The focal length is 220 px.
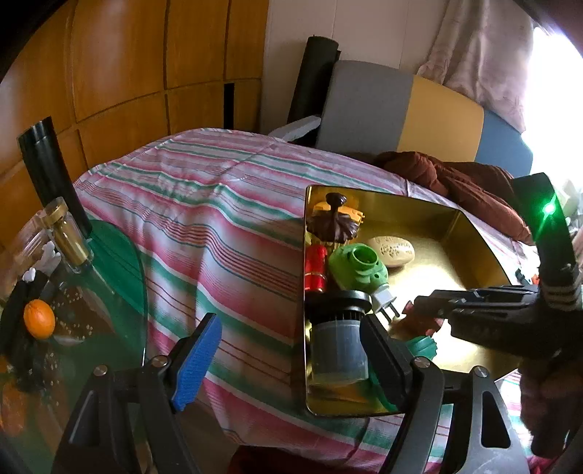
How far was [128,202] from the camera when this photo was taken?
325 millimetres

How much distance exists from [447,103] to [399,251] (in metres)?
0.96

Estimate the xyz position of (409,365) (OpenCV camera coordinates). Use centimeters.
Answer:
(4.6, 4.3, 6.9)

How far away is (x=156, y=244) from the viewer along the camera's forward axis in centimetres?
25.8

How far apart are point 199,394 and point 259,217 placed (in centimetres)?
24.6

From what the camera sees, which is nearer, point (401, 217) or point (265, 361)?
point (265, 361)

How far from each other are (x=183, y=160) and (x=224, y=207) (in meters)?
0.26

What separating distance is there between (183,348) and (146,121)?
2.925 feet

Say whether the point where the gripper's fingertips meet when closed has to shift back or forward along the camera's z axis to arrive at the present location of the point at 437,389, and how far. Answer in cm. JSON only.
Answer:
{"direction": "back", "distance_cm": 7.8}

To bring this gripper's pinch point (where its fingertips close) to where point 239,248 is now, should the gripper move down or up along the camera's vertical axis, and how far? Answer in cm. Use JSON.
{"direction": "up", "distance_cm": 4.3}

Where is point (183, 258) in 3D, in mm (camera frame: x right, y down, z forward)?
(-129, 5, 250)

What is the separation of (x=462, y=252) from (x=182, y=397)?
0.41m

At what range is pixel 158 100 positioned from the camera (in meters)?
0.59

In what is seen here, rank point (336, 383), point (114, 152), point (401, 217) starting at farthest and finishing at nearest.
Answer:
point (114, 152) > point (401, 217) > point (336, 383)

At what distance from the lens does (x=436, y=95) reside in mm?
641

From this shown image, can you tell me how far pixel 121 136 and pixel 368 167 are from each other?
799 millimetres

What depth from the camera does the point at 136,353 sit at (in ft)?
0.54

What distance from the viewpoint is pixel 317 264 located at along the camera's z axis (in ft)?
0.74

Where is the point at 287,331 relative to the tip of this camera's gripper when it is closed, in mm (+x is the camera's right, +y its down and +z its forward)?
(-1, 37, 70)

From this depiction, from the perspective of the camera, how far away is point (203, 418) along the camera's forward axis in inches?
5.55

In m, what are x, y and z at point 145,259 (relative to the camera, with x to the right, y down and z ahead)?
(-0.180, 0.006, 0.239)

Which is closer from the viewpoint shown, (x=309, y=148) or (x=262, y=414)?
(x=262, y=414)

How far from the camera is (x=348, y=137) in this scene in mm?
923

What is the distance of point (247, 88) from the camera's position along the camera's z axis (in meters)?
1.02

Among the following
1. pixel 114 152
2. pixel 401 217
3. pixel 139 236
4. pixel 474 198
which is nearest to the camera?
pixel 139 236

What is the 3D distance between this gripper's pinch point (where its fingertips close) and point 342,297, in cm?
4.8
